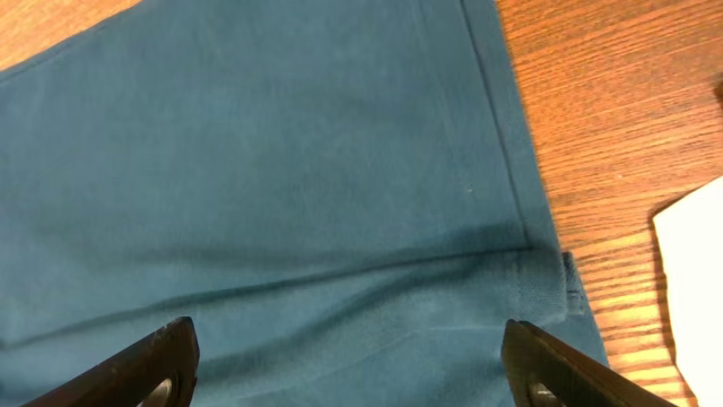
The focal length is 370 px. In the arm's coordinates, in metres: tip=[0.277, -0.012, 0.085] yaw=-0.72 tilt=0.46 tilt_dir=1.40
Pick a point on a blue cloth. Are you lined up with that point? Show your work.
Blue cloth: pixel (269, 179)
Spot straight below the gripper: (406, 262)
Error right in the image: about -0.078 m
Error up in the image: about 0.043 m
Image right, in the arm's axes = (cos(yaw), sin(yaw)) = (cos(-0.72), sin(-0.72)) = (0.752, -0.659)
Image up, in the arm's axes = (-sin(yaw), cos(yaw)) = (0.659, 0.752)
Move = error right * image right + error up * image up = -0.078 * (0.752, -0.659) + 0.043 * (0.659, 0.752) = (-0.030, 0.084) m
New position = tip + move = (0.277, -0.012) + (-0.030, 0.084) = (0.247, 0.072) m
Length of the move = sqrt((-0.030)^2 + 0.084^2) = 0.089 m
Lined up (within 0.02 m)? 0.089 >= 0.02, so no
